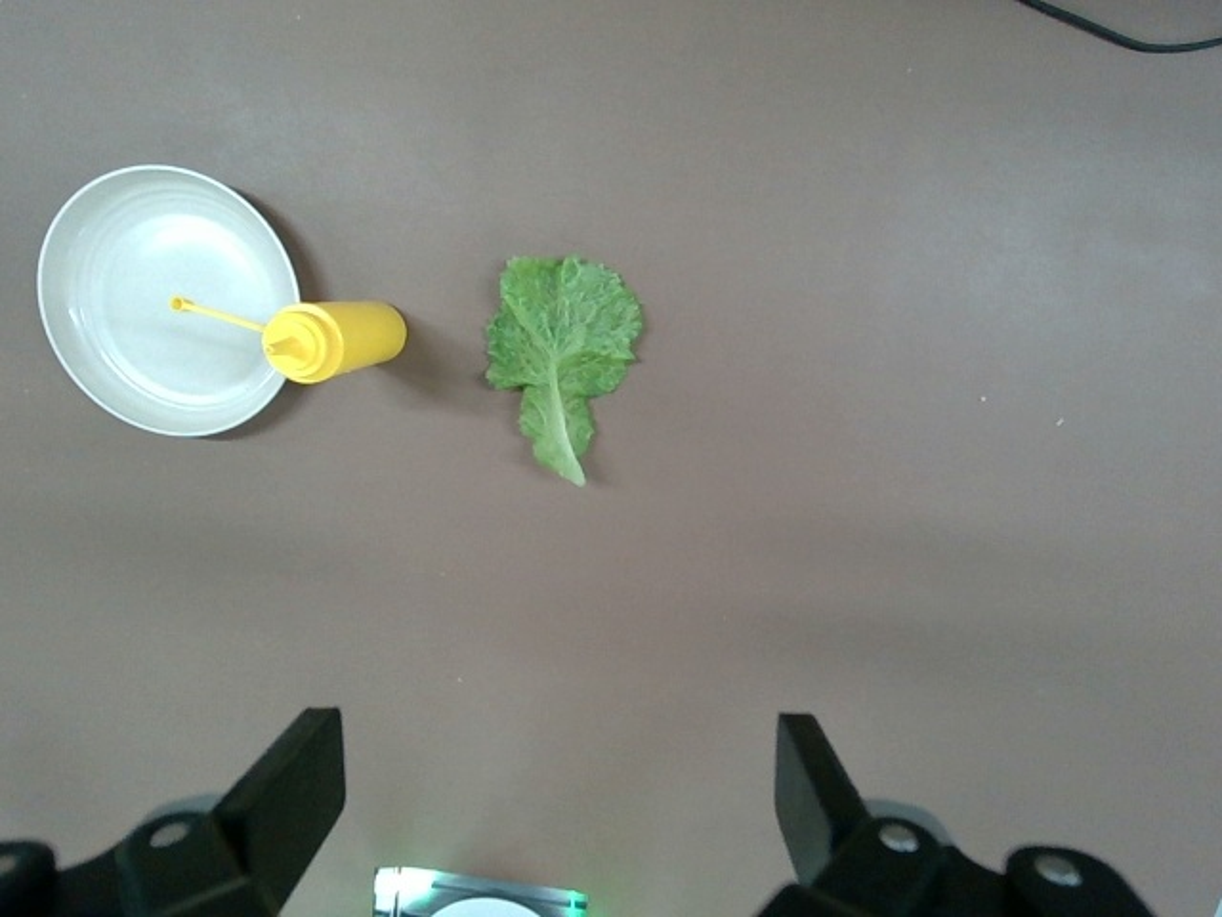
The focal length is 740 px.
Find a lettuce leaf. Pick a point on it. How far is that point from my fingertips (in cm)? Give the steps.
Where the fingertips would meet: at (566, 730), depth ≈ 16.4 cm
Lettuce leaf: at (566, 323), depth ≈ 56.1 cm
Forward = object depth − fingertip depth = 56.1 − 16.4 = 39.7 cm
Right of the fingertips ≈ -2.7 cm
Down from the fingertips ≈ -16.4 cm
Total distance = √(forward² + right² + down²) = √(39.7² + (-2.7)² + (-16.4)²) = 43.0 cm
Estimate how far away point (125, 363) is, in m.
0.580
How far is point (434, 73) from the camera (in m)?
0.537
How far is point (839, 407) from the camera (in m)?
0.582
